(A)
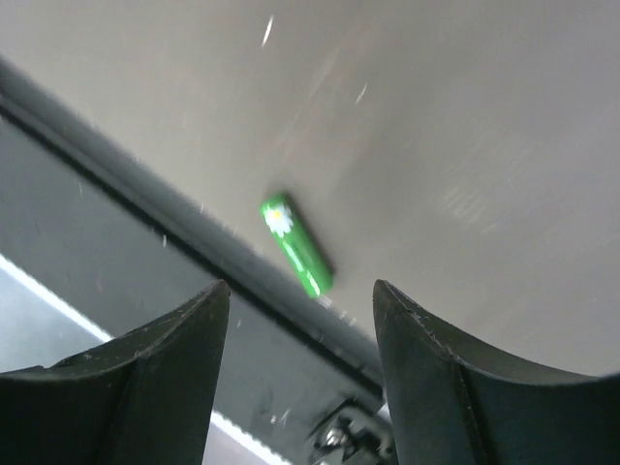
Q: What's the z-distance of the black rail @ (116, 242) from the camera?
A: 286 mm
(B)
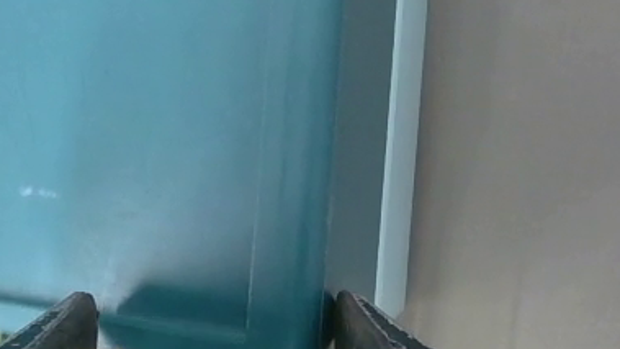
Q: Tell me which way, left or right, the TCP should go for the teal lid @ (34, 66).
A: Left
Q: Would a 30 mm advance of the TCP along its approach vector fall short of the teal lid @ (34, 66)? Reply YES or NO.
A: YES
